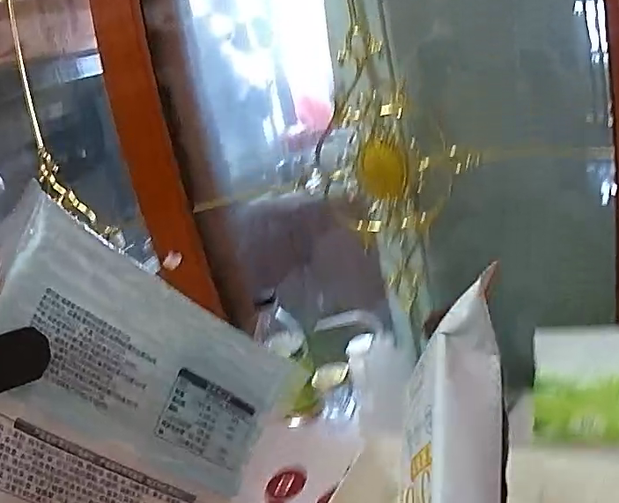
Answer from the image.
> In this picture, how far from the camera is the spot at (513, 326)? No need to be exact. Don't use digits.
seventy centimetres
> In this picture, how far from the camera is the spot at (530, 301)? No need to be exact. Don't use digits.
sixty-eight centimetres
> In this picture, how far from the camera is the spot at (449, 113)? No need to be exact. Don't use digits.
sixty-four centimetres
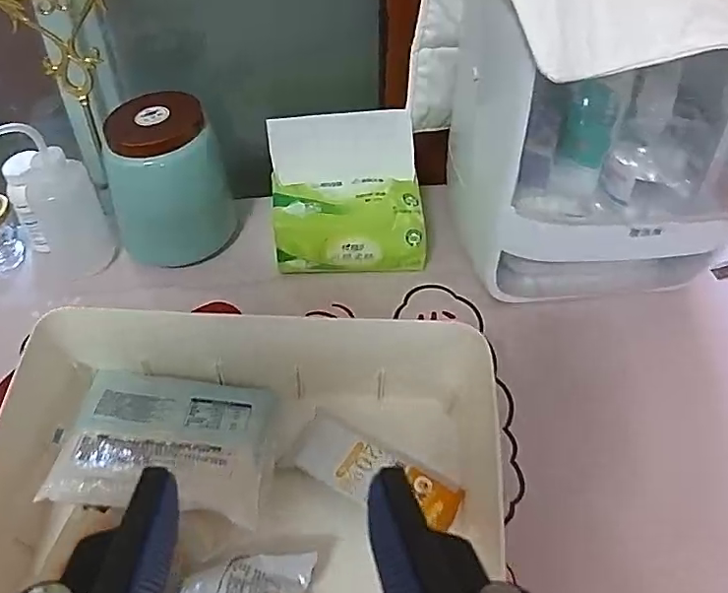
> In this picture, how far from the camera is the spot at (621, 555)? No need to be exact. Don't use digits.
thirty-seven centimetres
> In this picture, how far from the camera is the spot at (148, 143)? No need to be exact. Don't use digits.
forty-five centimetres
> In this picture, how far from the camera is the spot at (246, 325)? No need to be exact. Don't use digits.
thirty-nine centimetres
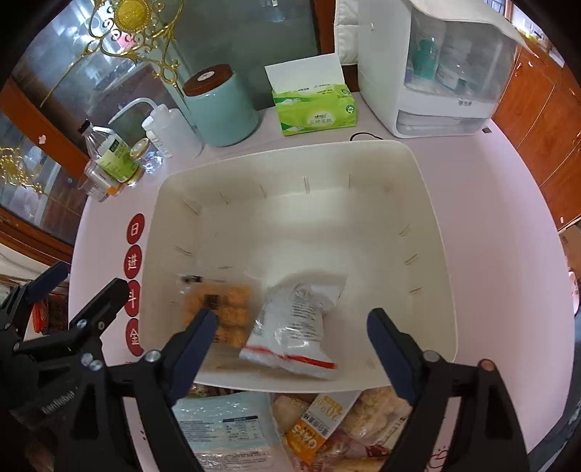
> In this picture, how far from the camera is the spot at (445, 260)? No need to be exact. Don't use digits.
sixteen centimetres
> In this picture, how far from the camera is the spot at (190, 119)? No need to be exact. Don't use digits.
thirty-two centimetres
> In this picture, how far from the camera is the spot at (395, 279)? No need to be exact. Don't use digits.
twenty-five centimetres
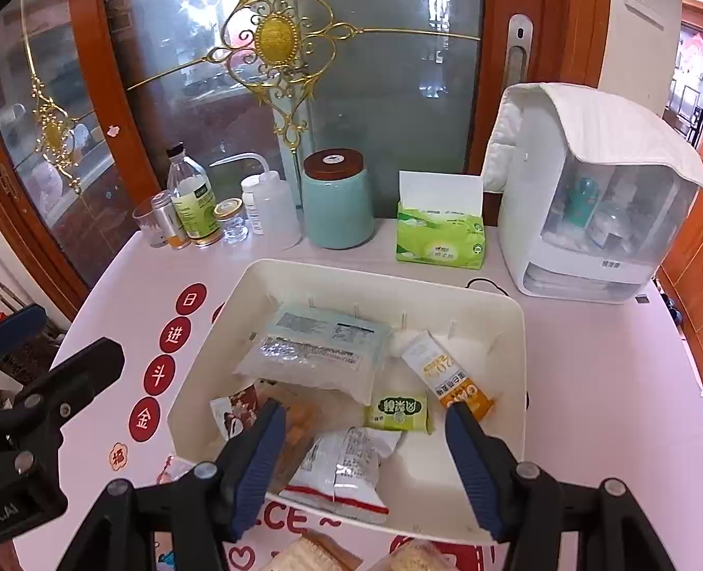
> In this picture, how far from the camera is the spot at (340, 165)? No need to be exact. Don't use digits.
forty-three centimetres
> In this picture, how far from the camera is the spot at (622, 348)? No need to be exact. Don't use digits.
thirty-four centimetres
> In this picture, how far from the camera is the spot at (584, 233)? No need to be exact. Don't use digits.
thirty-two centimetres
